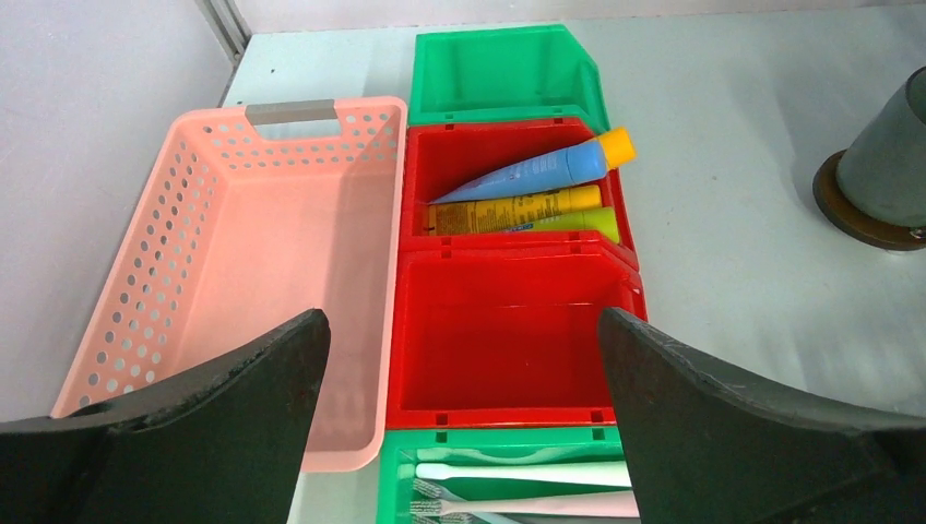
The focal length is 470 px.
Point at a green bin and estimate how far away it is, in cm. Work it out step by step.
Pixel: (496, 75)
Opposite edges: (413, 72), (599, 79)
Size in pixels = √((599 − 413)² + (79 − 72)²) = 186 px
Physical size ≈ 18.3 cm
Distance from the camera = focal length × physical size ÷ size in pixels = 470 × 18.3 ÷ 186 = 46.2 cm
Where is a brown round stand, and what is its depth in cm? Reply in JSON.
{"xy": [889, 237], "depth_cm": 36.1}
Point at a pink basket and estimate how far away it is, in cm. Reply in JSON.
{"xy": [261, 240], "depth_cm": 43.6}
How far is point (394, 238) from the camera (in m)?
0.328
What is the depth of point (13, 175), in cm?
35.9
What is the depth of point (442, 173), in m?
0.410
